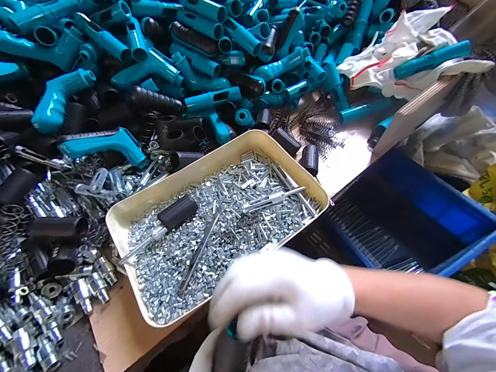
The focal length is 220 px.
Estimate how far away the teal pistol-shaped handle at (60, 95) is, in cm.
40.9
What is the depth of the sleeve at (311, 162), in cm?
44.8
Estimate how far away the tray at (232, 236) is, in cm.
38.5
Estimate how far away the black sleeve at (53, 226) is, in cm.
32.4
